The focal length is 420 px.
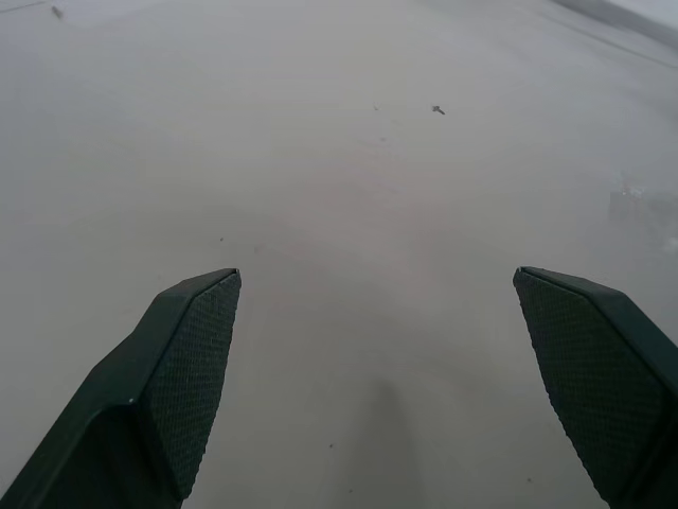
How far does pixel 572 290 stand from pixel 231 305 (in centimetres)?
7.0

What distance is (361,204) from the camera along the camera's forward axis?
16.1cm

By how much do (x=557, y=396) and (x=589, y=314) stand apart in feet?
0.066

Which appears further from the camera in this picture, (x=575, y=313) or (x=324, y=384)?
(x=324, y=384)

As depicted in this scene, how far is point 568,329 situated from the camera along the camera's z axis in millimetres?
79

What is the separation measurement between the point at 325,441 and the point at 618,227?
0.168 meters

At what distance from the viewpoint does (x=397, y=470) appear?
10.5cm

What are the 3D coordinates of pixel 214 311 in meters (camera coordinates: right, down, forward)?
(-0.025, 0.011, 0.084)

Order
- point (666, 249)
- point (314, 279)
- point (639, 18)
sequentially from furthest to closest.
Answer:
point (639, 18) > point (666, 249) > point (314, 279)

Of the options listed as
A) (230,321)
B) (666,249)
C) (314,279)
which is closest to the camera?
(230,321)

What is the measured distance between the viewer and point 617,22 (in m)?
0.391

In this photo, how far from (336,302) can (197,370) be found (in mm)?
61

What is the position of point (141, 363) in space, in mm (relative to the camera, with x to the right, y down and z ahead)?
(-29, 16, 60)

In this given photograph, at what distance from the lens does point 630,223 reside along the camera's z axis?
0.194 m

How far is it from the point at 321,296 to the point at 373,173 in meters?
0.068

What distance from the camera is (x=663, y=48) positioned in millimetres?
377

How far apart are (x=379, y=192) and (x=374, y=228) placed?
2.1cm

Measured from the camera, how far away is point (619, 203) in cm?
20.2

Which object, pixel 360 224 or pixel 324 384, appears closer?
pixel 324 384

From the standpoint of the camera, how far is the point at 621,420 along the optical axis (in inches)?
2.53

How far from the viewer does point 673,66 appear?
1.158ft

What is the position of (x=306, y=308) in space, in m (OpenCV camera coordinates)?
(-0.009, 0.015, 0.125)

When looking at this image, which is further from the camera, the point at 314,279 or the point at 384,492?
the point at 314,279
